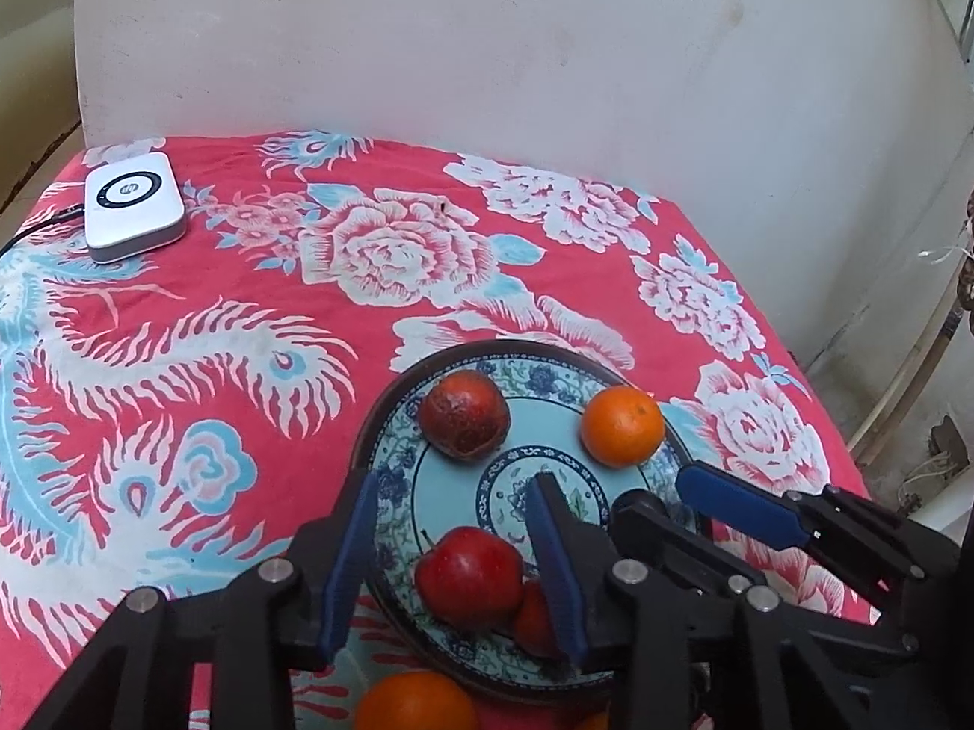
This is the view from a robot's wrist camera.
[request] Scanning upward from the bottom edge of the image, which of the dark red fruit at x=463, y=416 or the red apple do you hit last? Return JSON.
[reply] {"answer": "the dark red fruit"}
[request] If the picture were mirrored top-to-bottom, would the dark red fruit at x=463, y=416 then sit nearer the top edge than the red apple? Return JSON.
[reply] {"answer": "no"}
